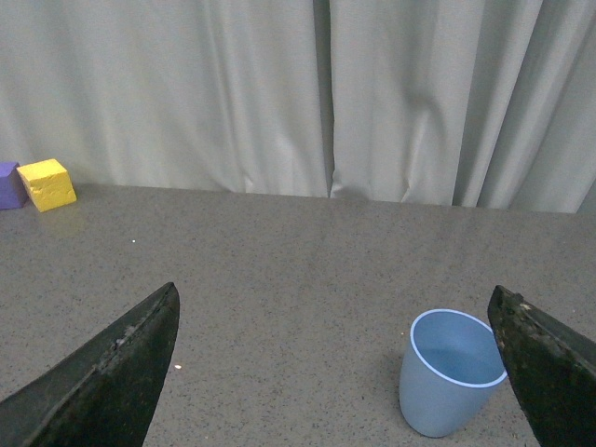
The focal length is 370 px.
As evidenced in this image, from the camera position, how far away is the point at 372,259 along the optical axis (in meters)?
0.552

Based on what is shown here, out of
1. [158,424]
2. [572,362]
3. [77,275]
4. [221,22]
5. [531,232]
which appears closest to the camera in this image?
[572,362]

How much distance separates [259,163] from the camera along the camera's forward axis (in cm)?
66.7

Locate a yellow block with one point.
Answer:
[47,182]

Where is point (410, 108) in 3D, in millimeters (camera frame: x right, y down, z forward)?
(186, -199, 612)

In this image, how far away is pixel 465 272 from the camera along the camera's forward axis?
0.539 metres

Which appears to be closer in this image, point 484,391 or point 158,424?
point 484,391

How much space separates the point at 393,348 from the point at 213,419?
20.1 cm

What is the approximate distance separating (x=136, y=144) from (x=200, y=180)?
12.6cm

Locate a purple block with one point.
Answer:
(10,184)

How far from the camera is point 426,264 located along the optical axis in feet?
1.807

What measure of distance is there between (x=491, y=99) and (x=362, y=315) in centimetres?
42.3

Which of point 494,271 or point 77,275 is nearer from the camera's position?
point 77,275

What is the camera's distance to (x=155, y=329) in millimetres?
83

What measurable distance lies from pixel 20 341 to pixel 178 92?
1.358 ft

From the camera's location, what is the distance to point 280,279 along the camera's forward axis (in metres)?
0.500

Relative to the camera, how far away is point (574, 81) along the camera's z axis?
0.595m

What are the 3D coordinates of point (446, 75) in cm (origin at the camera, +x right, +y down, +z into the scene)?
(22.7, -23.4, 56.4)

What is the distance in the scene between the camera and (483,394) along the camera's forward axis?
271 mm
